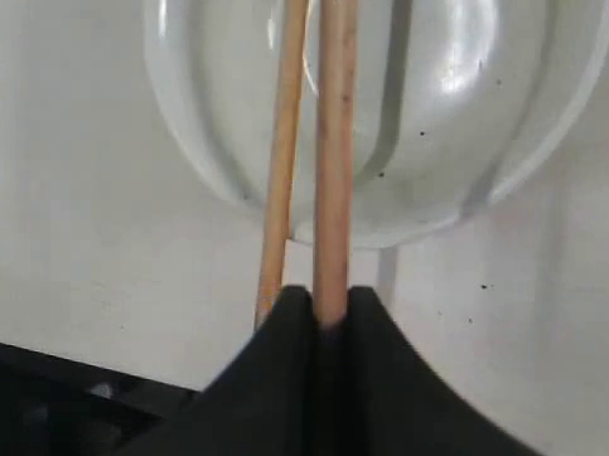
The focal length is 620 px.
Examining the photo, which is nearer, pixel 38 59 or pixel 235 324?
pixel 235 324

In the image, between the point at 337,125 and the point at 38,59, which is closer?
the point at 337,125

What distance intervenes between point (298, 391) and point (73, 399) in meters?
0.426

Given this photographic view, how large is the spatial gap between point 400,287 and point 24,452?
12.35 inches

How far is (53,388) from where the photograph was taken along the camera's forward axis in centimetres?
45.3

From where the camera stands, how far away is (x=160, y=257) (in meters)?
0.259

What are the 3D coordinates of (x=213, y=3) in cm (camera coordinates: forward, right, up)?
(19.2, -2.9, 7.1)

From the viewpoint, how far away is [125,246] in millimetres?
267

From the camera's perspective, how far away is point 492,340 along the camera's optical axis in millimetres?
201

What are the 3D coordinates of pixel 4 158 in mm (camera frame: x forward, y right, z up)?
(297, -142, 33)

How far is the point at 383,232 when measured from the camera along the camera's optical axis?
0.157 meters

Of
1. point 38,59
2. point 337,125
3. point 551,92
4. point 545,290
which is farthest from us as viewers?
point 38,59

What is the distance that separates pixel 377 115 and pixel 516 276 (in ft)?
0.221

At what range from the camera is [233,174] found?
0.180 m

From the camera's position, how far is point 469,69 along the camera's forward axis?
18.9 cm

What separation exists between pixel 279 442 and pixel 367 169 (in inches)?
5.56

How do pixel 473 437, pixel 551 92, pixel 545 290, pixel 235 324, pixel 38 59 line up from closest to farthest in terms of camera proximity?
pixel 473 437 → pixel 551 92 → pixel 545 290 → pixel 235 324 → pixel 38 59

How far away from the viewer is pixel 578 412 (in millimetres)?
192

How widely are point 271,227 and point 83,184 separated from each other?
0.145 metres

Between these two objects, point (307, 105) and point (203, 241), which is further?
point (203, 241)

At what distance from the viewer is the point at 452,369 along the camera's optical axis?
0.208 m

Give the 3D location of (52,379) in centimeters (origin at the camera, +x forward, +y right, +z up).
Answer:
(45.5, -17.8, -10.6)
